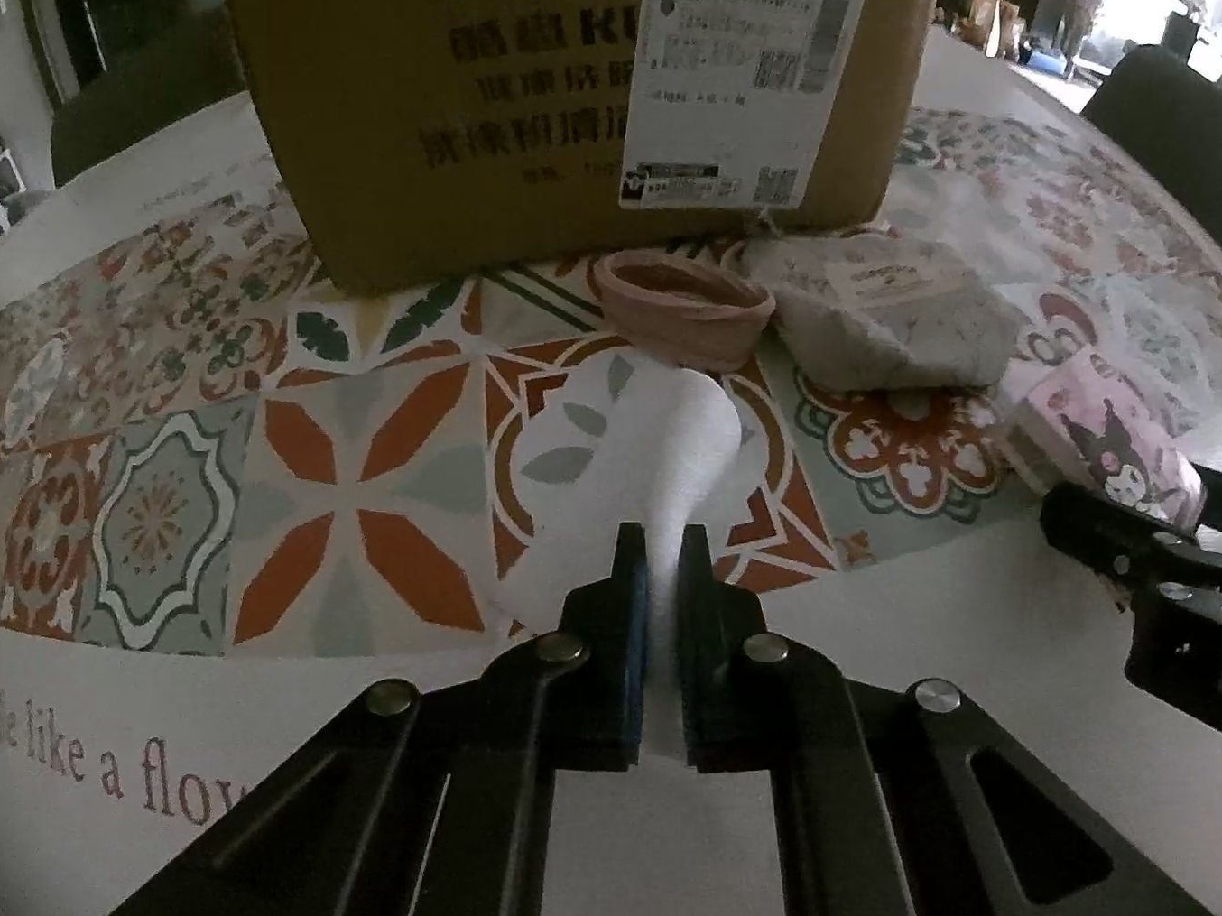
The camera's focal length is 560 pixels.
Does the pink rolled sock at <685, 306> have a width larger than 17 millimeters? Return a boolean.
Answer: True
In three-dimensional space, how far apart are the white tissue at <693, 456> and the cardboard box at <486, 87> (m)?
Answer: Around 0.126 meters.
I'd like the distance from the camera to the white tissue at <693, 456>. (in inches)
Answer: That's 5.7 inches.
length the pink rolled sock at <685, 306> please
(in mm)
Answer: My estimate is 57 millimeters.
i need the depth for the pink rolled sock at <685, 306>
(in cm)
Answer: Depth: 16.8 centimeters.
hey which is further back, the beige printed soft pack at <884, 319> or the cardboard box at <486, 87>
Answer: The beige printed soft pack is further away.
